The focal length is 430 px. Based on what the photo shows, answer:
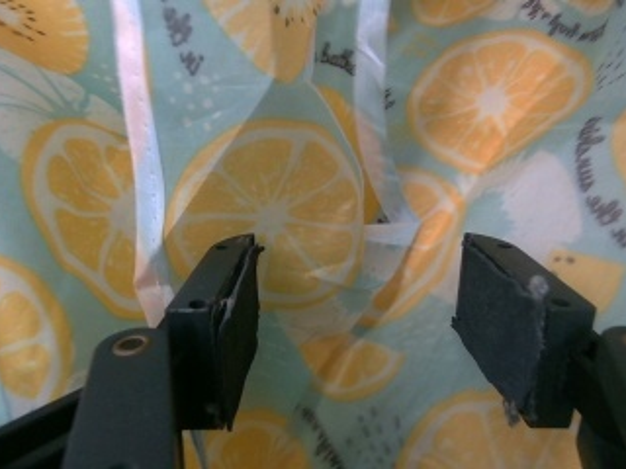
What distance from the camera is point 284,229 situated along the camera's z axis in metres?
0.104

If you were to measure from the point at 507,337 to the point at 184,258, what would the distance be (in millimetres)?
69

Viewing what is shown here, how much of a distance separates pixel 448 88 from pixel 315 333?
0.302 ft

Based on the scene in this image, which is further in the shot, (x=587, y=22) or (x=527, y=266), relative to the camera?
(x=587, y=22)

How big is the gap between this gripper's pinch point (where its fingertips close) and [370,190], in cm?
2.4

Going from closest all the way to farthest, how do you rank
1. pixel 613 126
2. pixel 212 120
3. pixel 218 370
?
pixel 218 370 < pixel 212 120 < pixel 613 126

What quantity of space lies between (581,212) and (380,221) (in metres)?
0.054

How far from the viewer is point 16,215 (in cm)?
9.8

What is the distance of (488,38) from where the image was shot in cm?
14.1

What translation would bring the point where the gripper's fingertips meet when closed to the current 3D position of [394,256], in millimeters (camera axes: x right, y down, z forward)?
(12, -1, 16)

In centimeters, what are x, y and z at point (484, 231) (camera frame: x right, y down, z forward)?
(4.3, -0.1, 10.4)

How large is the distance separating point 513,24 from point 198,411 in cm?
14.9

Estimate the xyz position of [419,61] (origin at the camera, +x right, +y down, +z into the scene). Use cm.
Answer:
(3.6, -5.8, 14.2)

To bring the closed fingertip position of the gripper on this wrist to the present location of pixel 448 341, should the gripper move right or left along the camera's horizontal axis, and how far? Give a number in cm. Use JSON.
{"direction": "right", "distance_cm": 2.1}

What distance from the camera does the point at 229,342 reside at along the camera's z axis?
7.6 centimetres

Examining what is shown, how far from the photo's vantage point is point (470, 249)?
0.293 ft

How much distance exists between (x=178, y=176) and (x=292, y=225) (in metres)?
0.029

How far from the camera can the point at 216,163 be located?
9.4cm

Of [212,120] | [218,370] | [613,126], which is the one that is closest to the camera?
[218,370]

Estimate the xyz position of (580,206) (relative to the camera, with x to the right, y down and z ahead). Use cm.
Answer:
(7.2, -0.8, 11.1)

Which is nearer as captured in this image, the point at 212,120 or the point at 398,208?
the point at 212,120

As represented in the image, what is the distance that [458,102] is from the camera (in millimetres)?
139

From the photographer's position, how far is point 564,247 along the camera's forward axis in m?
0.095

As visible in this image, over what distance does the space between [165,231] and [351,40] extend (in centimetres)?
7.2

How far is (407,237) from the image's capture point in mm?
130

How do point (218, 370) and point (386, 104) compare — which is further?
point (386, 104)

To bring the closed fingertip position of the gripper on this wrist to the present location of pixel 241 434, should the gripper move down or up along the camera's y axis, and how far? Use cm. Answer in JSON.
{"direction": "down", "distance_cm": 4.1}
